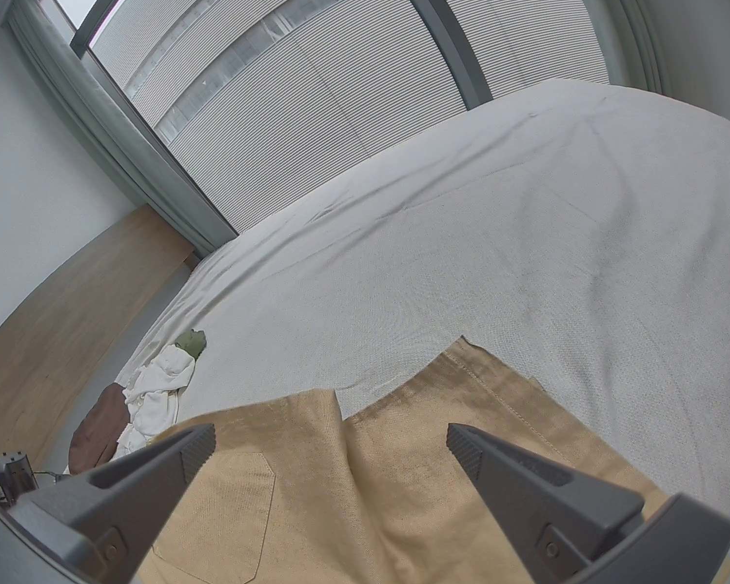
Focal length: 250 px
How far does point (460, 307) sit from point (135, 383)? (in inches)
roughly 25.8 in
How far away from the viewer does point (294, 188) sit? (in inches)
46.1 in.
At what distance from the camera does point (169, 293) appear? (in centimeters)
Roughly 107.1 cm from the viewpoint.
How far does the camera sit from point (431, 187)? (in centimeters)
I'd estimate 44.7 cm.
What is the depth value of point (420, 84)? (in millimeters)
About 907 mm.
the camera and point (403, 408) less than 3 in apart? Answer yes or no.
no
